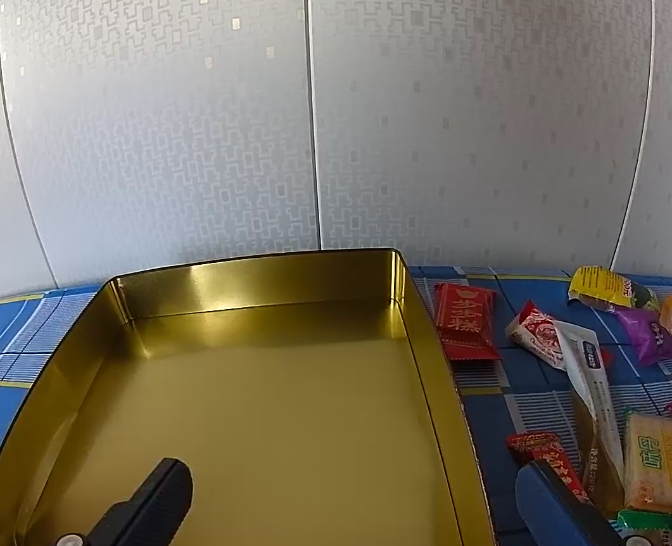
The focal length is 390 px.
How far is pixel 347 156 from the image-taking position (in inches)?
15.62

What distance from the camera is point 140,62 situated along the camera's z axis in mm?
337

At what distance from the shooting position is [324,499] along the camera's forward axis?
7.47 inches

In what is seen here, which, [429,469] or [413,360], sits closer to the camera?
[429,469]

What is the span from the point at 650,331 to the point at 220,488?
0.365 meters

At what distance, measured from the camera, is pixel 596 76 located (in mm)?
328

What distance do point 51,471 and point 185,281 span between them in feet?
0.673

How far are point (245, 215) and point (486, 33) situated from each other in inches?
12.92

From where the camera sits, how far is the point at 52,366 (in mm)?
234

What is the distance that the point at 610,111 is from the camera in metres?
0.345

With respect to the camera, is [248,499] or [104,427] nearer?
[248,499]

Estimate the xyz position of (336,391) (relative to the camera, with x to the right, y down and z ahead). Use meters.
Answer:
(0.000, 0.083, 0.263)

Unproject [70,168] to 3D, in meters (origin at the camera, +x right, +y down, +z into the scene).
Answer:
(-0.326, -0.145, 0.389)

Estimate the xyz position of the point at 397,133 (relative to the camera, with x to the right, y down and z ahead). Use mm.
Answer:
(61, -147, 383)

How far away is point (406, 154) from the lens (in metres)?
0.394

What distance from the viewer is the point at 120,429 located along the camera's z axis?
9.32 inches

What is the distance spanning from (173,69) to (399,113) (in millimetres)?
239

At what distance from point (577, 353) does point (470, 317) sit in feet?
0.314

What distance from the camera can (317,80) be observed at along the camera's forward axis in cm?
35.7

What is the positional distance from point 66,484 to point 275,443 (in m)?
0.159

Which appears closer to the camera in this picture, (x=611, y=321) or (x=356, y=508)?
(x=356, y=508)

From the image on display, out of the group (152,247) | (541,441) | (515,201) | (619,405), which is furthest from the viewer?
(152,247)

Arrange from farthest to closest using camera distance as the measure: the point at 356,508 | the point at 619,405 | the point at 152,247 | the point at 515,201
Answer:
the point at 152,247, the point at 515,201, the point at 619,405, the point at 356,508
